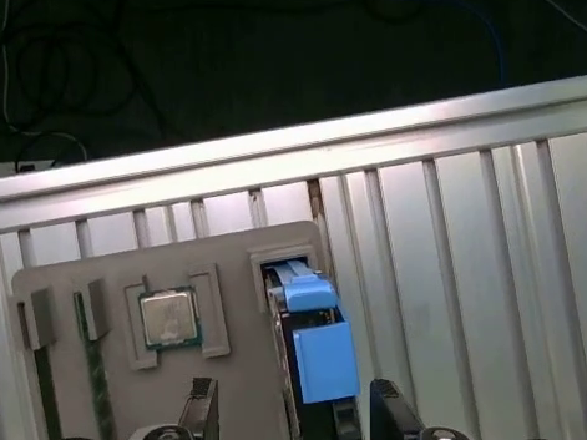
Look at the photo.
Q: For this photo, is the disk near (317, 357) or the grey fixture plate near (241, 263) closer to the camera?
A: The disk.
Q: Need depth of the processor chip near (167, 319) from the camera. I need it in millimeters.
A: 310 millimeters.
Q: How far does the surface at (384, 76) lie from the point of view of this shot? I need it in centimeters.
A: 116.8 centimeters.
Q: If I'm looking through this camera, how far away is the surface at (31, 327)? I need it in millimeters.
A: 294 millimeters.
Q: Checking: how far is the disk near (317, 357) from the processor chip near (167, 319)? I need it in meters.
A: 0.161 meters.
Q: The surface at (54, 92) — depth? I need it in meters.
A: 1.132 meters.
